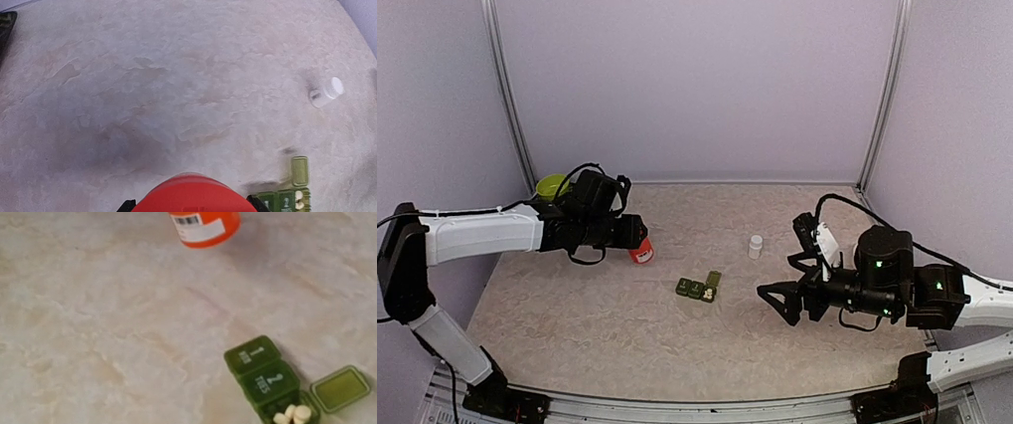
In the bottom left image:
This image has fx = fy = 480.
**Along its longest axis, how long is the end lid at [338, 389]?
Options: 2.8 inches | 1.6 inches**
1.6 inches

